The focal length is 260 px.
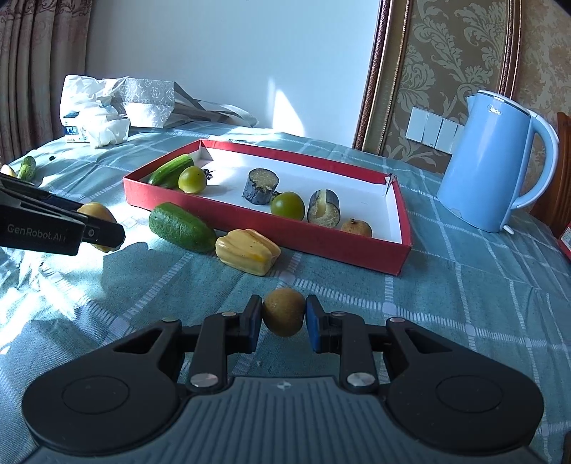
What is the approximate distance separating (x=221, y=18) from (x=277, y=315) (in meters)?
0.925

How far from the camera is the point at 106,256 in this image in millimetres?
208

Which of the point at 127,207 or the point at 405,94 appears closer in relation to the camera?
the point at 127,207

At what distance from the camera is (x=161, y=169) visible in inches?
11.66

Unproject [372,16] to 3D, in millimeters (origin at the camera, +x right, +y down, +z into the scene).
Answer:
(241, -597, 508)

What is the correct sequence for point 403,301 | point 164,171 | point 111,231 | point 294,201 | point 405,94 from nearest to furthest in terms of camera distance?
point 111,231
point 403,301
point 294,201
point 164,171
point 405,94

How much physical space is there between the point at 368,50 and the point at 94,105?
0.711 metres

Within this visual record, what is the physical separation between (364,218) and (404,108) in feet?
1.506

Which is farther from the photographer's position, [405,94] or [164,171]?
[405,94]

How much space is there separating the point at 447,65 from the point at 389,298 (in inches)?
25.52

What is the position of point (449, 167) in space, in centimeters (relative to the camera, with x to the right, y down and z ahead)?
(30.7, -12.9, 41.3)

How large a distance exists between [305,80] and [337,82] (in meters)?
0.097

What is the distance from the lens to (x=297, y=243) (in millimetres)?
244

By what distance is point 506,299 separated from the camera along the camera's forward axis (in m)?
0.224

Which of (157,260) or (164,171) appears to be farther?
(164,171)

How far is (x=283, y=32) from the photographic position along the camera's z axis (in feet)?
2.028

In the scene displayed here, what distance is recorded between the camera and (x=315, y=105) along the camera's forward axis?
0.719m

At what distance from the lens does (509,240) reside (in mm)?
355

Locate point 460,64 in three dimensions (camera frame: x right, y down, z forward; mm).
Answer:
(457, -445, 465)

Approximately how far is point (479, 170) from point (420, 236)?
0.188 meters

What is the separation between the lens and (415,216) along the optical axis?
35.8 cm

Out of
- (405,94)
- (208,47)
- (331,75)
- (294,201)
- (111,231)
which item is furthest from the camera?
(208,47)

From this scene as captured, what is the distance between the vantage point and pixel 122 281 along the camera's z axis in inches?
7.45
